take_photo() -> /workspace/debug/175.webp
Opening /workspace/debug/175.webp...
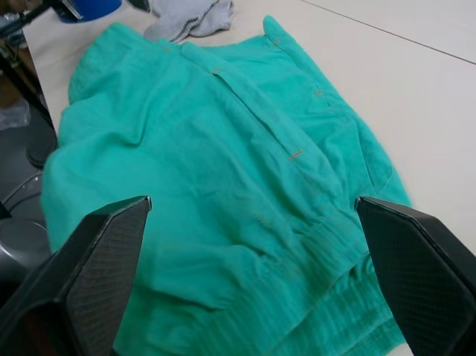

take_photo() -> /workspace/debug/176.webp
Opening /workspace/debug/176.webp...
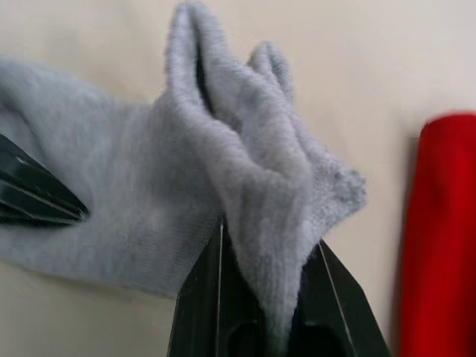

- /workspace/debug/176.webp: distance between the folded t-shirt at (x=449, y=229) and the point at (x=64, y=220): 16.1 cm.
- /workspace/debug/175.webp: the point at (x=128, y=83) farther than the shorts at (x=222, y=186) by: 9.6 cm.
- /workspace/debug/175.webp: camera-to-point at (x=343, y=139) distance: 21.4 cm.
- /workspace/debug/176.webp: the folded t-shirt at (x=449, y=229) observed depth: 14.6 cm.
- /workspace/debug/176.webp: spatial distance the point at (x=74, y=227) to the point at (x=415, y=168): 15.9 cm.
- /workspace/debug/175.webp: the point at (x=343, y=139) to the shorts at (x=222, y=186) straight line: 9.6 cm.
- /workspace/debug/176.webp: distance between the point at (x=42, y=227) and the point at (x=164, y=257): 5.6 cm.
